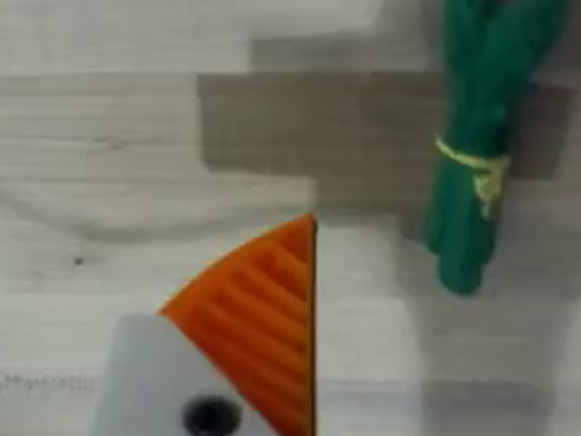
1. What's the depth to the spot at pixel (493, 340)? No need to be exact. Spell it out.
twenty-seven centimetres
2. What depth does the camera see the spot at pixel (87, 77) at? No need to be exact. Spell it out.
twenty-five centimetres
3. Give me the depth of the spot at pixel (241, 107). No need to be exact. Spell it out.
twenty-four centimetres
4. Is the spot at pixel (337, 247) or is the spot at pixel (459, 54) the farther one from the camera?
the spot at pixel (337, 247)
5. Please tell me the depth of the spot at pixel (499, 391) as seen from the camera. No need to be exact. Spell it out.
twenty-eight centimetres
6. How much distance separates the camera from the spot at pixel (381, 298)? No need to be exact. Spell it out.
twenty-seven centimetres
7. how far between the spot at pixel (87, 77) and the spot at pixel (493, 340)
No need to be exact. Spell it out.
seventeen centimetres
